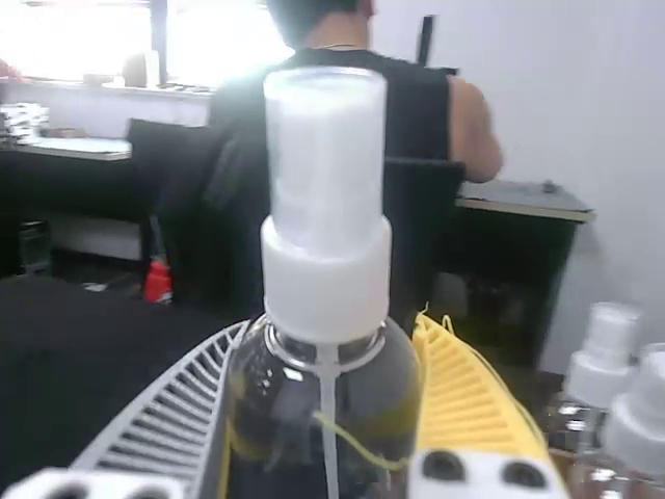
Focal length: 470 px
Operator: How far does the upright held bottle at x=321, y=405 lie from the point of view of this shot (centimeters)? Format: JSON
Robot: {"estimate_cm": 9.4}
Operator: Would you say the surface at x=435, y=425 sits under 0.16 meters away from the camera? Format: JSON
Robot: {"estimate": true}
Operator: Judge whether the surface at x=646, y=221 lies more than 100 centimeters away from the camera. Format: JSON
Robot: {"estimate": true}
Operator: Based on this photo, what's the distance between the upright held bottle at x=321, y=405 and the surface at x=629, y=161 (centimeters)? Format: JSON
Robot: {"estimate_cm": 196.5}
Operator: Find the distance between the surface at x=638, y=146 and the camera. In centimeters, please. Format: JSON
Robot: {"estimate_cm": 167.2}
